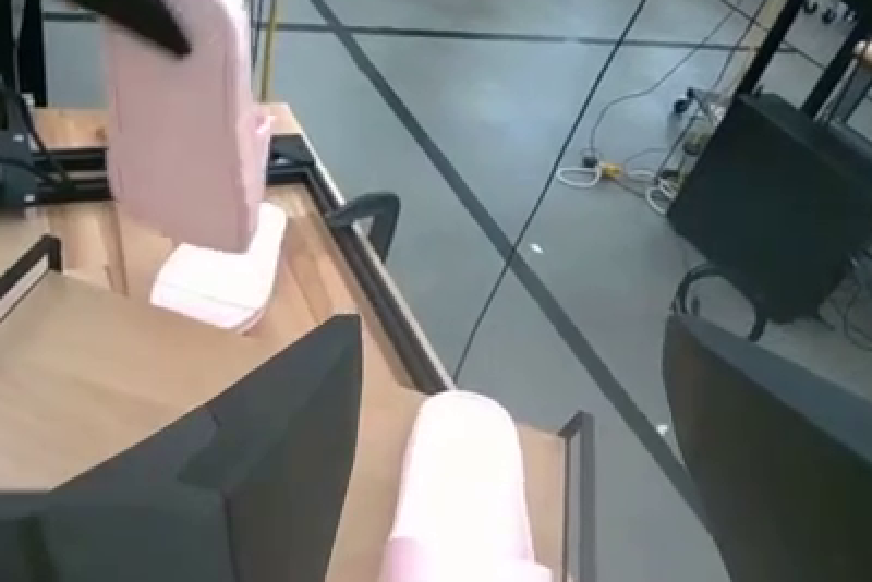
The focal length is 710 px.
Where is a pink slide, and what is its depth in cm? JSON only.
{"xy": [188, 120], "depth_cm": 42.3}
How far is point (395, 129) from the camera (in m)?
2.711
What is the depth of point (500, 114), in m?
3.034
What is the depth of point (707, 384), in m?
0.092
